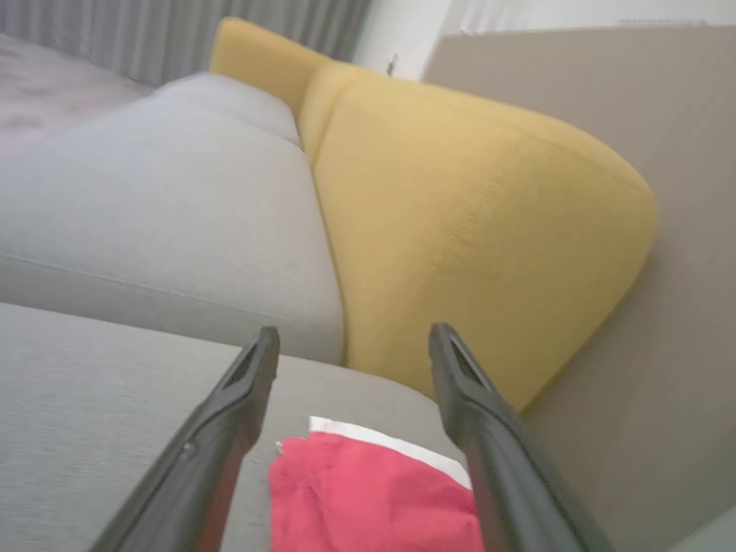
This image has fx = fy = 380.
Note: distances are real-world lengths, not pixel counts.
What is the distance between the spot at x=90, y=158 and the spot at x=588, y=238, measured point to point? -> In the real scene, the spot at x=90, y=158 and the spot at x=588, y=238 are separated by 74.0 centimeters, point to point.
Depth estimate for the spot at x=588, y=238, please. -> In this image, the depth of the spot at x=588, y=238 is roughly 46.3 centimeters.
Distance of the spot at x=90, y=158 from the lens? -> Judging by eye, the spot at x=90, y=158 is 59.9 centimeters from the camera.
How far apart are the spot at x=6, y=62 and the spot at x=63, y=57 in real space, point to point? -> A straight line from the spot at x=6, y=62 to the spot at x=63, y=57 would be 75.1 centimeters long.
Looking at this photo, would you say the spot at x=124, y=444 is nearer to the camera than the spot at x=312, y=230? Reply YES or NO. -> YES
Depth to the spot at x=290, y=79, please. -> In this image, the depth of the spot at x=290, y=79 is roughly 243.5 centimeters.
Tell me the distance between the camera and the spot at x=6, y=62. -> The camera sees the spot at x=6, y=62 at a depth of 207.9 centimeters.
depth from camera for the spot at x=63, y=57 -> The spot at x=63, y=57 appears at a camera distance of 271.2 centimeters.
